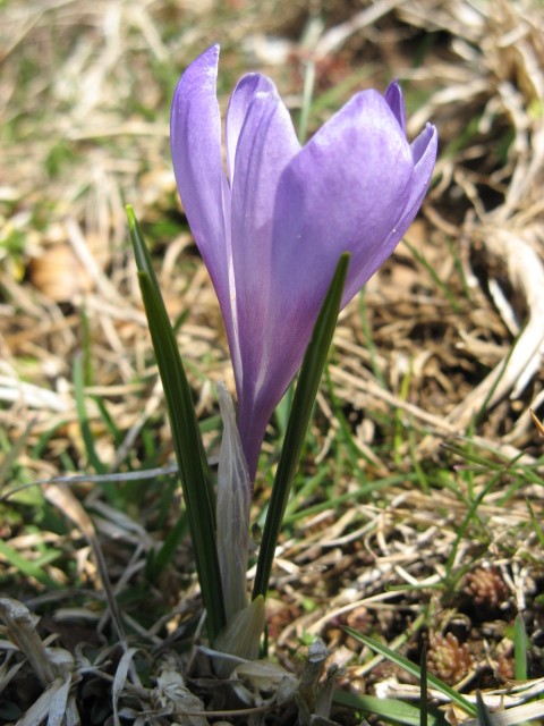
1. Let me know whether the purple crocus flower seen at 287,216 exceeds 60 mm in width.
No.
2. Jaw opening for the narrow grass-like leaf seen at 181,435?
3 mm.
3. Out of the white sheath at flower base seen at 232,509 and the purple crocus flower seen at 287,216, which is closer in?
The purple crocus flower.
